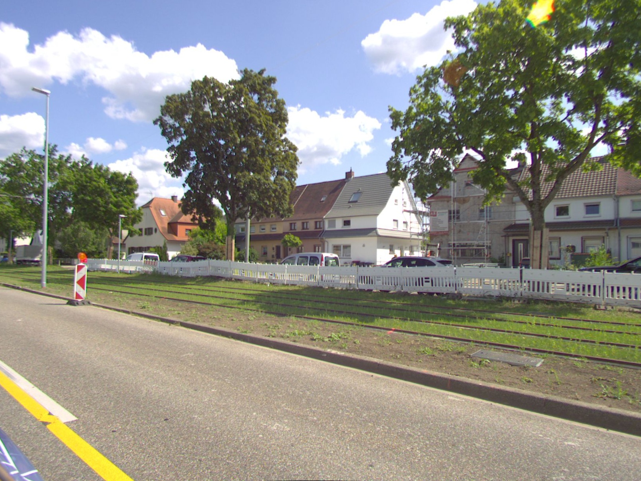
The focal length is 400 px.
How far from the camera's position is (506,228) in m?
30.3

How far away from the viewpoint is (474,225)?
106 ft

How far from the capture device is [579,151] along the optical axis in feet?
51.6

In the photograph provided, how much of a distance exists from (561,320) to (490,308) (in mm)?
2292

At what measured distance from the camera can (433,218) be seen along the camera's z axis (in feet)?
109

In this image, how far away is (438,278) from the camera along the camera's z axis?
15.5 meters

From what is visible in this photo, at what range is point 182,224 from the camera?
5749cm

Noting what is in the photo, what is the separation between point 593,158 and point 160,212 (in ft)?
182

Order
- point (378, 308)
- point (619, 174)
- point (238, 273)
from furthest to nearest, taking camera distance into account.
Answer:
point (619, 174)
point (238, 273)
point (378, 308)

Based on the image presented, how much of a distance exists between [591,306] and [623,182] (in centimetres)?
2083

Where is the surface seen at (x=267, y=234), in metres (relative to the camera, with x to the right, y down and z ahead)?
(-6.35, -0.71, 48.03)

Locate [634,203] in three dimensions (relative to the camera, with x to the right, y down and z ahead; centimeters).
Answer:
(2036, -234, 2626)

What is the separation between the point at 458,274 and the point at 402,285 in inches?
90.5

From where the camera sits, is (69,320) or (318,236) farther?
(318,236)

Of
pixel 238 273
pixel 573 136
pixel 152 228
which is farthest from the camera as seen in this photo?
pixel 152 228

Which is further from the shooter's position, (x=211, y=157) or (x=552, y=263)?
(x=211, y=157)

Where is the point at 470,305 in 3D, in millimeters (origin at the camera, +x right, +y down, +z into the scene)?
(4667, 1963, 12521)

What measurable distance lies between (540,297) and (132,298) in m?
13.4

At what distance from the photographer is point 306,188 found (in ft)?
163

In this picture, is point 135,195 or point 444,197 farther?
point 135,195

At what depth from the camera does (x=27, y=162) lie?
43779 millimetres

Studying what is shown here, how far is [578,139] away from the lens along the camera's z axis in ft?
50.6

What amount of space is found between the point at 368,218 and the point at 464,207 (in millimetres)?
9219
